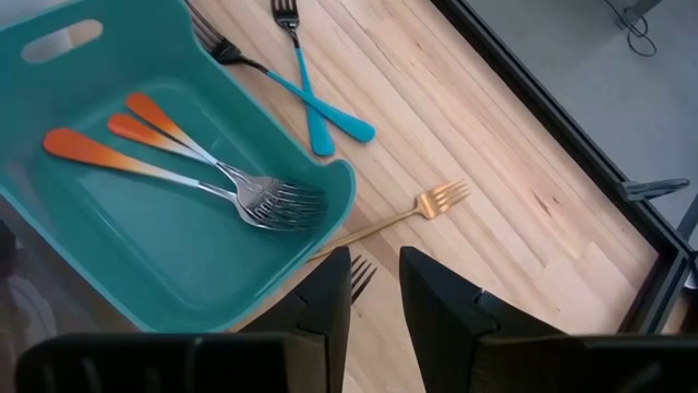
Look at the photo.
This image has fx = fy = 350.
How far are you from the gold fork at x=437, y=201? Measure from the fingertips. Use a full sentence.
Measured at the fingertips, my distance to the gold fork at x=437, y=201 is 23.2 centimeters.
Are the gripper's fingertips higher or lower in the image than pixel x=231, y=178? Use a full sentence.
The gripper's fingertips are lower in the image.
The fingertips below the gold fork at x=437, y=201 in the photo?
Yes.
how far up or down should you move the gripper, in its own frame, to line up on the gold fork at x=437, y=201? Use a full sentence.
The gripper's vertical error to the gold fork at x=437, y=201, expressed in its own frame, is 6.2 centimeters down.
